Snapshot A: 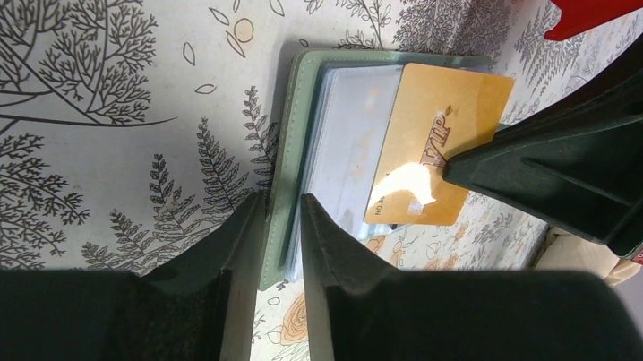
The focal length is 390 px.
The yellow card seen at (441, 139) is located 8.9 cm from the end effector's fingertips.
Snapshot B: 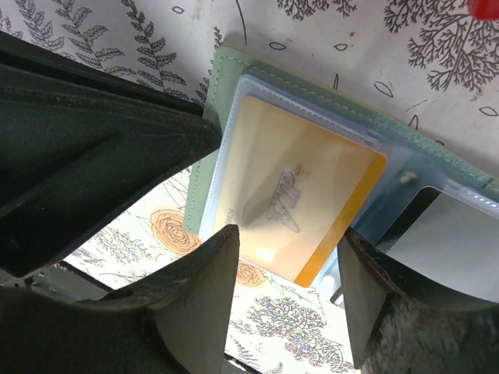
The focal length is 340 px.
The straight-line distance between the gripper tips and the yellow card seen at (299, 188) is 2.6 cm.
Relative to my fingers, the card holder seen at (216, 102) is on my left.
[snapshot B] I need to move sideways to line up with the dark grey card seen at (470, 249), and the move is 6.9 cm to the right.
